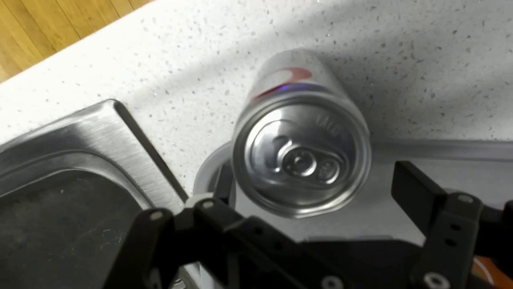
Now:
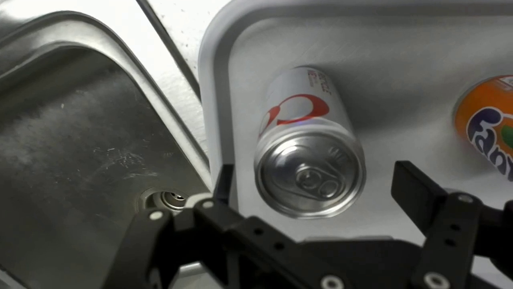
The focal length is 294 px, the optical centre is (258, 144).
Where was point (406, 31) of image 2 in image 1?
[371, 173]
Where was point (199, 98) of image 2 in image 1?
hidden
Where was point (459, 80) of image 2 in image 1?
hidden
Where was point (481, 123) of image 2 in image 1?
hidden
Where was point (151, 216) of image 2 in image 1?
on the gripper
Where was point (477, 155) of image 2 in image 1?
hidden
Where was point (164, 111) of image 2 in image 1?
hidden
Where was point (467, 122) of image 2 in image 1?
hidden
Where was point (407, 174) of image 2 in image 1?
on the gripper
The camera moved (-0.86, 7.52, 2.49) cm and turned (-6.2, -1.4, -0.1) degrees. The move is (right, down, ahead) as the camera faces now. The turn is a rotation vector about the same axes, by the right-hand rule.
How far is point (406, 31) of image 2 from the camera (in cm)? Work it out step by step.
In image 1: (371, 173)
Lens distortion: small
With the camera's turn undone = (371, 173) rotated by (6.2, 1.4, 0.1) degrees = (379, 141)
Shift in y = 141 - 31 = 110 px
Pixels from centre = 141 - 144 = -3 px
Depth = (focal length * move down - pixels from centre * move ahead) / shift = (294 * 7.52 - (-3) * 2.49) / 110 = (2210.88 - (-7.47)) / 110 = 2218.35 / 110 = 20.2 cm
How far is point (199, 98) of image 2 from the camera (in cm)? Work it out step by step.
In image 1: hidden, so can't triangulate
Estimated depth ~ 24.6 cm
